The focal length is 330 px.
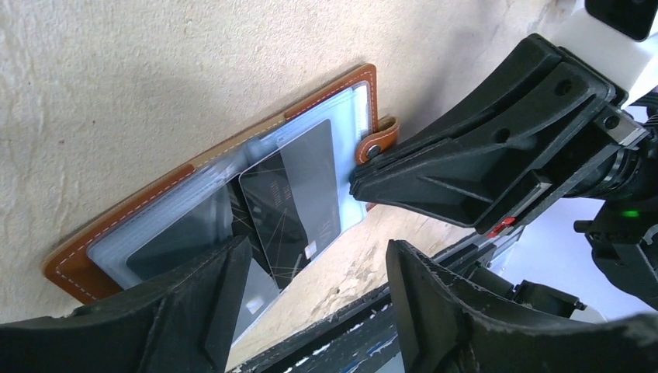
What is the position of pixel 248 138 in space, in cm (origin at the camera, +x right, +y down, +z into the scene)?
(-3.6, -2.1, 13.9)

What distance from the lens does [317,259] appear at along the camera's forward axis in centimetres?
22.3

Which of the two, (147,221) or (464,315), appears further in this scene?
(147,221)

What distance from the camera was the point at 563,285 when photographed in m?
0.669

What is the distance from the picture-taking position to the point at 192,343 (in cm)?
8.8

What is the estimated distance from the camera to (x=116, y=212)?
0.380 feet

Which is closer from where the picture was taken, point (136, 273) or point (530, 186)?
point (136, 273)

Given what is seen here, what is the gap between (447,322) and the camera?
72mm

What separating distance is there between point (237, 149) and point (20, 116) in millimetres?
66

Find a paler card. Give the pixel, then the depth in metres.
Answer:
(260, 291), 0.176 metres

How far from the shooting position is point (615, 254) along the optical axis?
222 millimetres

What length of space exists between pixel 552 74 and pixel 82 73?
0.622 ft

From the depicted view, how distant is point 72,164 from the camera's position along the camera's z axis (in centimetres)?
10.4

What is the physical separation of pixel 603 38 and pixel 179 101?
199mm

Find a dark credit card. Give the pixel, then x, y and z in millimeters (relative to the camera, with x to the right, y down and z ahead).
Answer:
[298,198], at (-18, 5, 170)

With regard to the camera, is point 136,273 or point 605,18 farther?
point 605,18

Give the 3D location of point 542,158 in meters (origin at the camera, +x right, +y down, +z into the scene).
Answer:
(0.108, -0.016, 0.171)

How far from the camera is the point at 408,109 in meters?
0.221

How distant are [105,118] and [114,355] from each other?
0.256 ft
